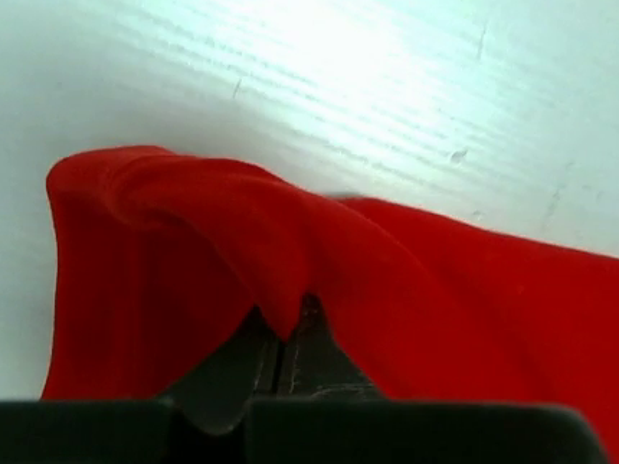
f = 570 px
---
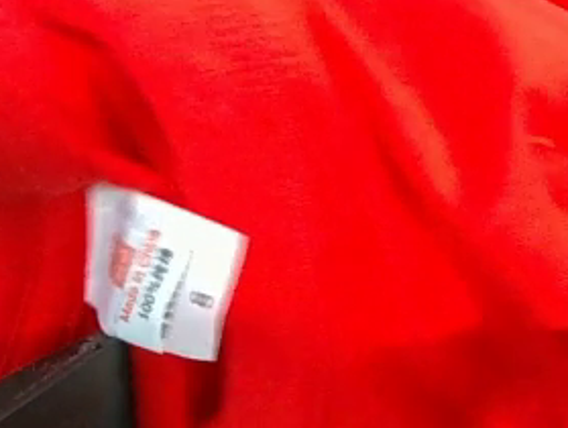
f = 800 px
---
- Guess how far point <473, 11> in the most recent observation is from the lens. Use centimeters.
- approx. 14.4 centimeters
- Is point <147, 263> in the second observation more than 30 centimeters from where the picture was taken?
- no
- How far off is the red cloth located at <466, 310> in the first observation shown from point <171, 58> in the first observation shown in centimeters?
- approx. 11.5 centimeters
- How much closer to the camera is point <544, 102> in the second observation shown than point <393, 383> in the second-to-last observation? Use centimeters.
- 2.8 centimeters
